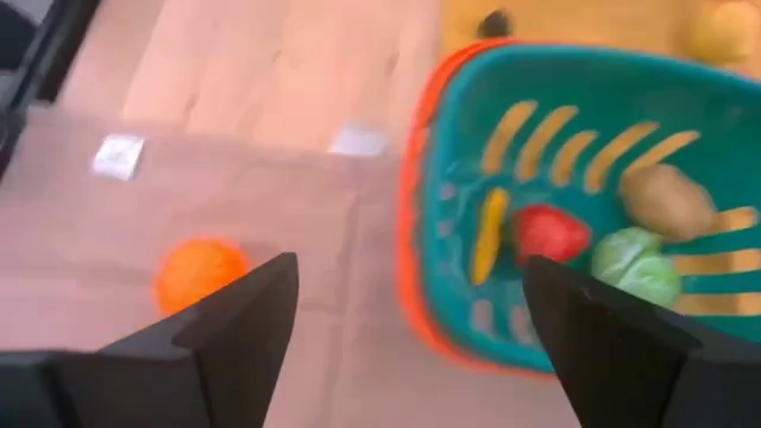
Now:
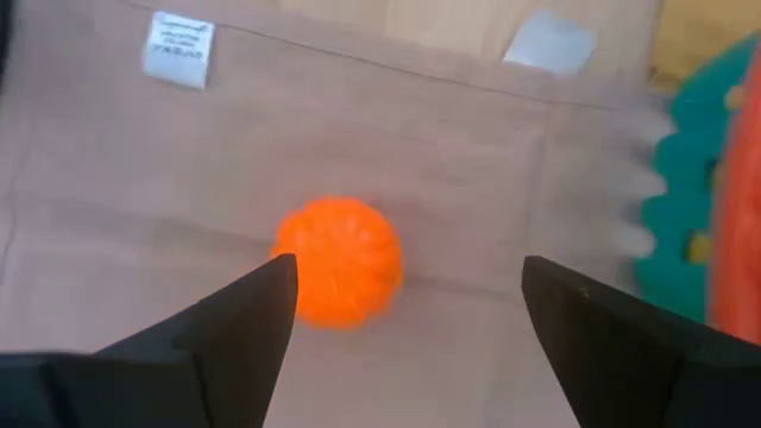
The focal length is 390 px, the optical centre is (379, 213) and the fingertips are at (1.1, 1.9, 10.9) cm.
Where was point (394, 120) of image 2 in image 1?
[257, 192]
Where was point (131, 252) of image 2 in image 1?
[64, 286]
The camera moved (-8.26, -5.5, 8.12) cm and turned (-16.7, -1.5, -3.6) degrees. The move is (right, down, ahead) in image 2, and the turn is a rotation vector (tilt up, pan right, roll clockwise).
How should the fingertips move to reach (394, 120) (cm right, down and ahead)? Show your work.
Same point in image 1: (257, 192)
Lens distortion: small
Corrected for the turn = (257, 192) rotated by (16.7, 1.5, 3.6) degrees = (266, 65)
Disparity in x = 266 - 394 = -128 px
Pixels from centre = 266 - 379 = -113 px
Depth = (focal length * move right - pixels from centre * move ahead) / disparity = (390 * (-8.26) - (-113) * 8.12) / (-128) = (-3221.4 - (-917.56)) / (-128) = -2303.84 / (-128) = 18.0 cm
Right of the camera = (x - centre x) * depth / focal length = (394 - 379) * 18.0 / 390 = 0.7 cm
Down from the camera = (y - centre y) * depth / focal length = (120 - 213) * 18.0 / 390 = -4.3 cm
From the fingertips = (right, down, depth) - fingertips = (0.7, -4.3, 18.0) - (1.1, 1.9, 10.9) = (-0.4, -6.2, 7.1) cm
Between the fingers? no
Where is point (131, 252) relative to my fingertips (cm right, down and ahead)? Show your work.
Same point in image 1: (64, 286)
Lens distortion: small
Corrected for the turn = (64, 286) rotated by (16.7, 1.5, 3.6) degrees = (81, 152)
Disparity in y = 152 - 252 = -100 px
Pixels from centre = 152 - 213 = -61 px
Depth = (focal length * move down - pixels from centre * move ahead) / disparity = (390 * (-5.5) - (-61) * 8.12) / (-100) = (-2145 - (-495.32)) / (-100) = -1649.68 / (-100) = 16.5 cm
Right of the camera: about -10.7 cm
Down from the camera: about 1.6 cm
From the fingertips = (right, down, depth) - fingertips = (-10.7, 1.6, 16.5) - (1.1, 1.9, 10.9) = (-11.8, -0.3, 5.6) cm
Between the fingers? no
